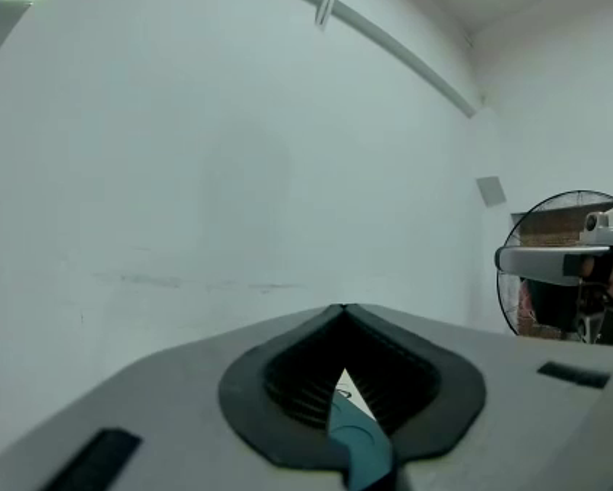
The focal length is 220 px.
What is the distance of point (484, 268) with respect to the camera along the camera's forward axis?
1.22 metres

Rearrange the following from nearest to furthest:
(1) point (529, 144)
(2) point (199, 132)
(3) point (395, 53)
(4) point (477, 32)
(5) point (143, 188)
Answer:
(5) point (143, 188) < (2) point (199, 132) < (3) point (395, 53) < (1) point (529, 144) < (4) point (477, 32)

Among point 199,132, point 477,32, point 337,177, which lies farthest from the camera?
point 477,32

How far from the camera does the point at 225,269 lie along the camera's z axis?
55.8cm

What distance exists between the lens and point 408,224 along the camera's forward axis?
33.19 inches

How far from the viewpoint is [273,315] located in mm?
617

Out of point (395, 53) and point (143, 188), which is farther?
point (395, 53)

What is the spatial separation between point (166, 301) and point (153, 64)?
61.3 cm

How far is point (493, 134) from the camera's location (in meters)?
1.04

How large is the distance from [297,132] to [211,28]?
447 millimetres

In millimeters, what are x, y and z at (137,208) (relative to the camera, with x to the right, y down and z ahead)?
(-399, -68, 456)

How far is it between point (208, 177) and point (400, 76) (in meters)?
1.01

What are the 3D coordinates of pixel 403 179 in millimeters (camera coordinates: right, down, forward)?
(400, -266, 820)

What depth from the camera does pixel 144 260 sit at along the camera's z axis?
47.4 cm

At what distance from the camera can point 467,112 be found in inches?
43.15

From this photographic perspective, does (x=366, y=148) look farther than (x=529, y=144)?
No

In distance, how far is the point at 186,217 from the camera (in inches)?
20.01

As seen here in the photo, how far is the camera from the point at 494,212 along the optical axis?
1157mm

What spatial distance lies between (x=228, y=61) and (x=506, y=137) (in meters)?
1.74

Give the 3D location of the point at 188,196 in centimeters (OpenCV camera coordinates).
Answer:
(-29.2, -10.8, 50.4)

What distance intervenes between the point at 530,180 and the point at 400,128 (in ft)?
3.41

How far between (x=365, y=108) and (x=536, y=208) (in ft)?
3.81

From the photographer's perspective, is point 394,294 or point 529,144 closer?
point 394,294
